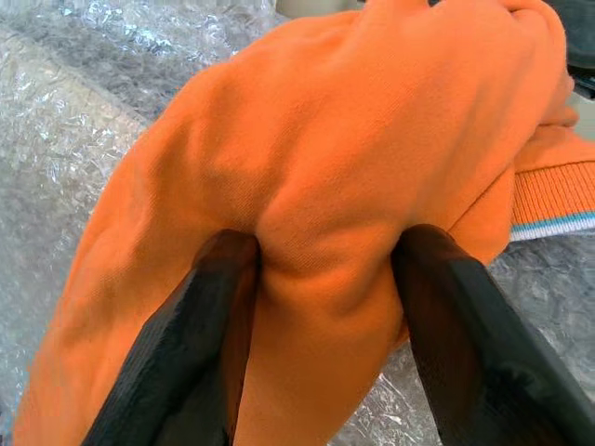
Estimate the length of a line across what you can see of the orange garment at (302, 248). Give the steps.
Physical size ~ 8.2 cm
Edge pixels: (174, 100), (390, 350)
Apparent size = sqrt((390 - 174)**2 + (350 - 100)**2) = 330 px
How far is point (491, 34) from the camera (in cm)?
9.4
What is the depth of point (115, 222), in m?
0.10
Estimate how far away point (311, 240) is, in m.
0.08
